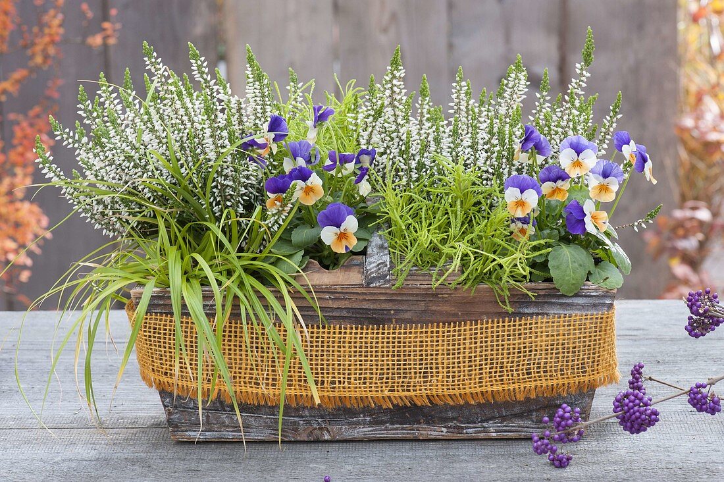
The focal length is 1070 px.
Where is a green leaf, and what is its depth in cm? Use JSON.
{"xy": [570, 267], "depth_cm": 87.2}
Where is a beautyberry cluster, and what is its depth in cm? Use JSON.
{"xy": [559, 436], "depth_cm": 87.5}
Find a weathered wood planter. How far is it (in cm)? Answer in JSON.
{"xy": [393, 361], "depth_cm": 91.4}
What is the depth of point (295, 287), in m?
0.894
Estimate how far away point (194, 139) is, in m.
0.924
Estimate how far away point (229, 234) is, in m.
0.935
